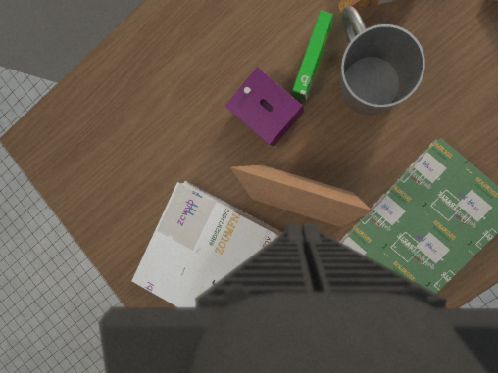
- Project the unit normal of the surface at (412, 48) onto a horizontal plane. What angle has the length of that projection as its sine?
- ~88 degrees
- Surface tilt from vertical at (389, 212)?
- ~90 degrees
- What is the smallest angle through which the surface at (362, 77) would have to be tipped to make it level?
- ~0 degrees
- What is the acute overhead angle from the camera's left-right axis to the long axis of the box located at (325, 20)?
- ~71 degrees
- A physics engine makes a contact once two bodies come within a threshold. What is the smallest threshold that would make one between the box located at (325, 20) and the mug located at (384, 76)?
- ~1 centimetre
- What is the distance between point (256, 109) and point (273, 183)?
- ~13 centimetres
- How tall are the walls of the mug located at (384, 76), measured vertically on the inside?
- ~8 centimetres
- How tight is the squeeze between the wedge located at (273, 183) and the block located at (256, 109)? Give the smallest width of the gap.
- ~3 centimetres
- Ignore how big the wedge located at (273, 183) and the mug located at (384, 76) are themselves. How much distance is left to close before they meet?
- ~9 centimetres
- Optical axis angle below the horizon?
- ~77 degrees
